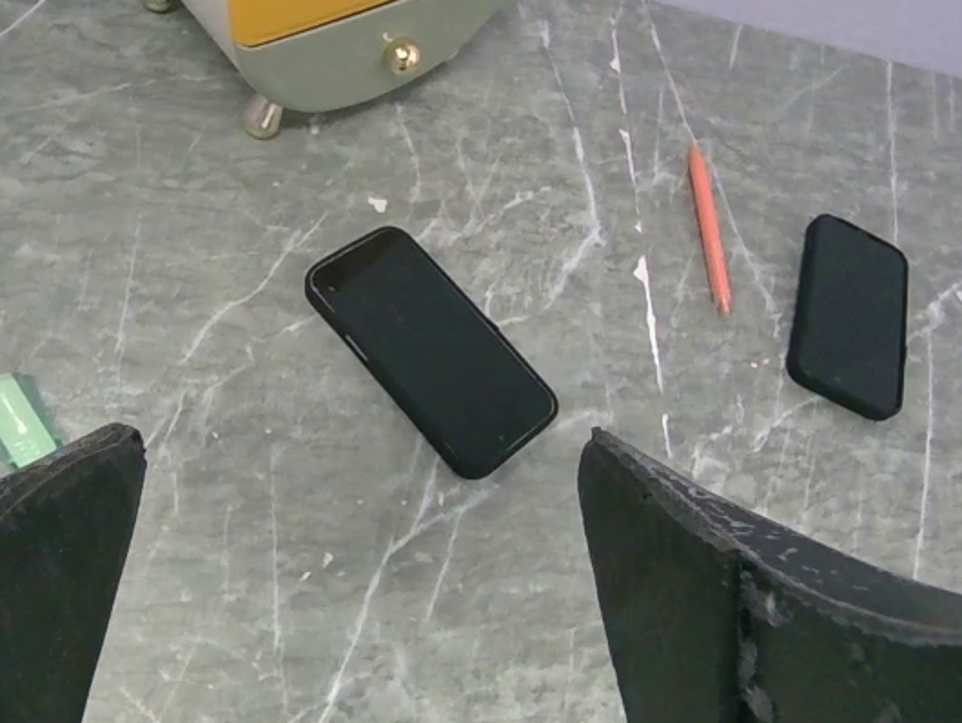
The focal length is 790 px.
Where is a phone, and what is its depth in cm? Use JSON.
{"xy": [474, 398], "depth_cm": 42.9}
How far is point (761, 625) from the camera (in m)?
0.075
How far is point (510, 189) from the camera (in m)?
0.522
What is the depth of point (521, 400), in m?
0.435
